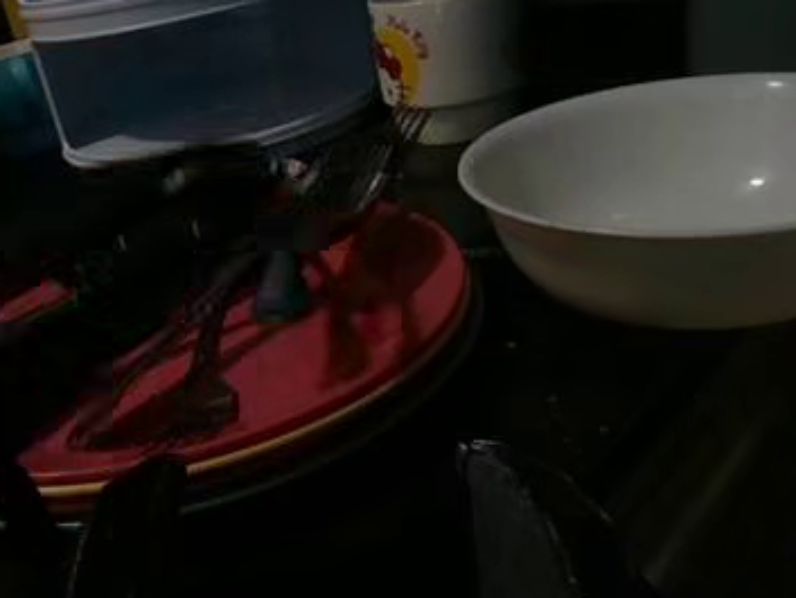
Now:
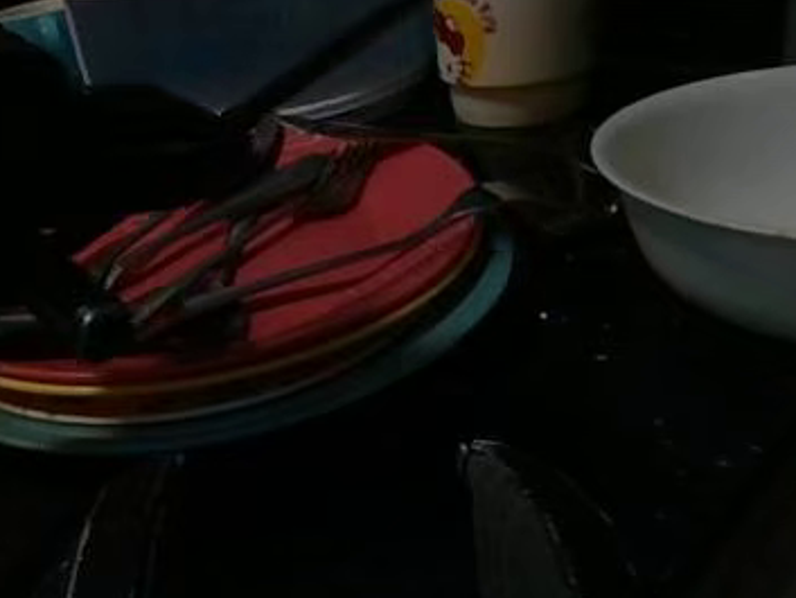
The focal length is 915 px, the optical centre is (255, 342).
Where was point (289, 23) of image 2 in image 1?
[241, 56]
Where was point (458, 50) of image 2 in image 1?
[397, 75]
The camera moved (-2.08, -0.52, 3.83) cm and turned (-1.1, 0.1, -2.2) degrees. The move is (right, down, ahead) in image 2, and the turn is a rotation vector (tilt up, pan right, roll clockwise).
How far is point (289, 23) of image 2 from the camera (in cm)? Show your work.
Same point in image 1: (241, 56)
Lens distortion: small
With the camera's turn undone = (241, 56) rotated by (1.1, -0.1, 2.2) degrees = (251, 36)
Shift in x = 251 - 289 = -38 px
Pixels from centre = 251 - 255 = -4 px
Depth = (focal length * move right - pixels from centre * move ahead) / shift = (915 * (-2.08) - (-4) * 3.83) / (-38) = (-1903.2 - (-15.32)) / (-38) = -1887.88 / (-38) = 49.7 cm
